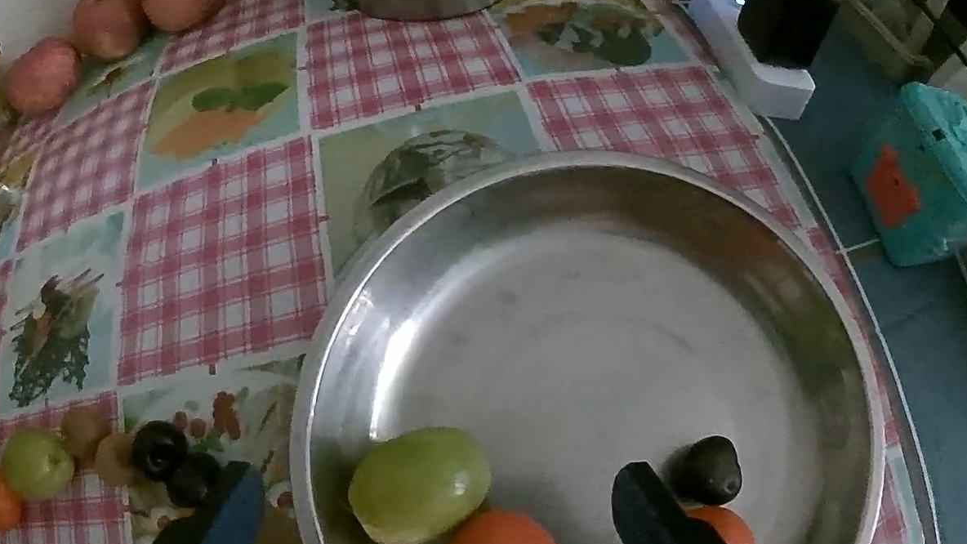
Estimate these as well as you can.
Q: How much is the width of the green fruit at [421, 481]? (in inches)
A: 1.9 inches or so.
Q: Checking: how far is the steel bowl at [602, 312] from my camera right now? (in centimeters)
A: Depth: 20.4 centimeters.
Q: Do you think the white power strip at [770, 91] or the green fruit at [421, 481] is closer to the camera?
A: The green fruit is closer.
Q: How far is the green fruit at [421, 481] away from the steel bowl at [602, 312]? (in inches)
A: Roughly 4.1 inches.
